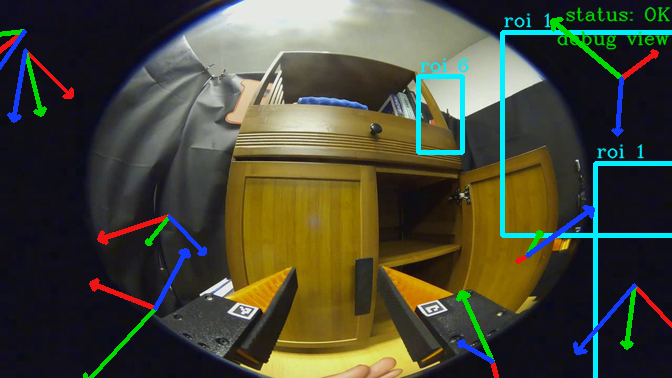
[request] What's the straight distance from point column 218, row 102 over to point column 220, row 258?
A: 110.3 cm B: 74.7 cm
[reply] B
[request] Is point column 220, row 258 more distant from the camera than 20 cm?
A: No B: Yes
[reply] B
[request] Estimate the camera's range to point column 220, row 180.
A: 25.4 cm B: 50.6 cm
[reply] B
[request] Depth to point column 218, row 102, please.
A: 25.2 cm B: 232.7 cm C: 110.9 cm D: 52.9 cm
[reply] D
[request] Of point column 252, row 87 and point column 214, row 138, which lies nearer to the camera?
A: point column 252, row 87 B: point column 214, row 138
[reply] B
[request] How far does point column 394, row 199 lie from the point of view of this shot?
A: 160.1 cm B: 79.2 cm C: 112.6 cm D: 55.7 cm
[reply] D
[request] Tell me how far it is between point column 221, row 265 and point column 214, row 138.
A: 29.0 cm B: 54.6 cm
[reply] B
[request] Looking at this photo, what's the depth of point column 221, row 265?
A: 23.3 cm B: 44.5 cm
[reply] B
